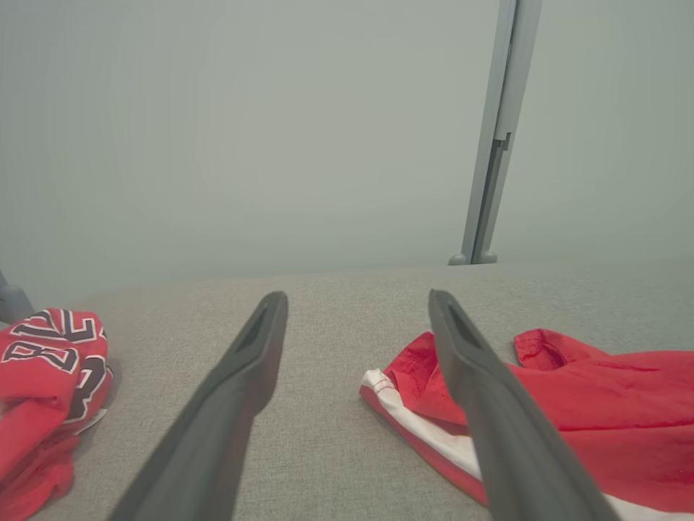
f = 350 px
Operator: Compute the norm of the vector from point (129, 390) to point (186, 341). Give it in centimetres.
Robot: ~6.7 centimeters
Operator: What depth does the camera see point (303, 281) at, in centimetres?
Robot: ~46.8 centimeters
Operator: Say which is more distant from the camera: point (403, 196) or point (371, 344).
Robot: point (403, 196)
Operator: Quick one: depth of point (129, 390), in centimetres?
Robot: ~30.5 centimeters
Operator: Is point (186, 341) or is point (468, 62) the farther one from the camera?
Robot: point (468, 62)
Operator: Tell me the distance from the viewpoint to point (487, 170). Give it in centimetres.
Robot: ~72.5 centimeters
